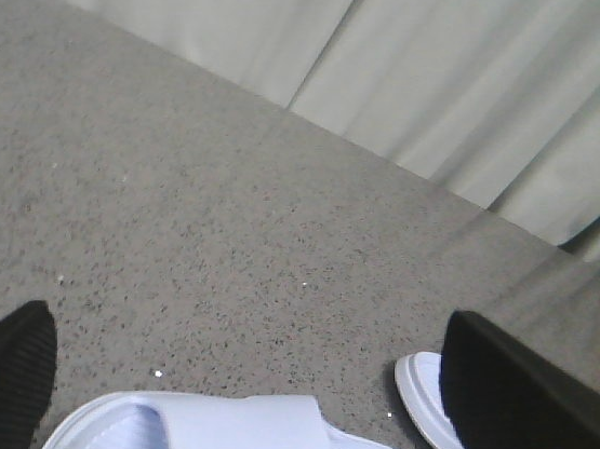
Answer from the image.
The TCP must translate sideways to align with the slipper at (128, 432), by 55 mm left.
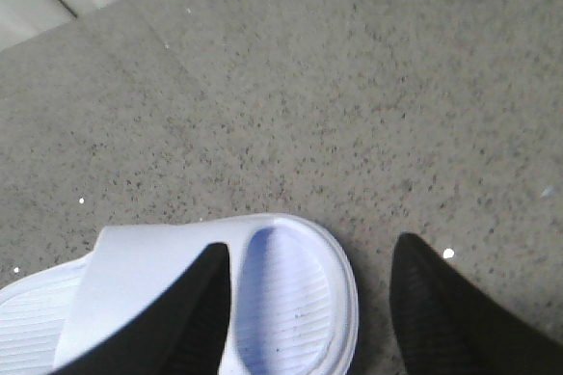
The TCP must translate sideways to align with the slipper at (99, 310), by 93 mm left.
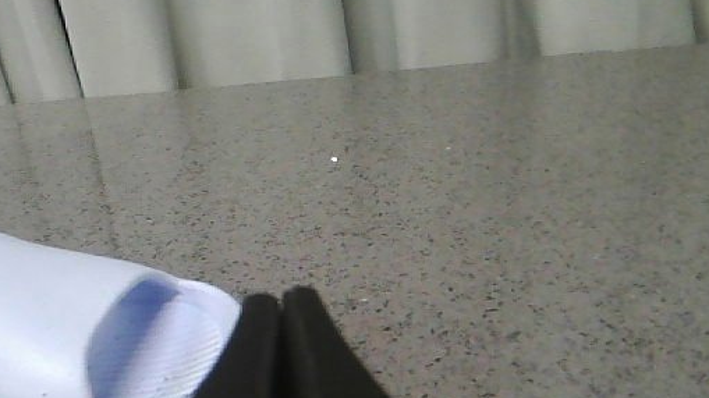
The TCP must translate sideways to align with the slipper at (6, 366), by 85 mm left.
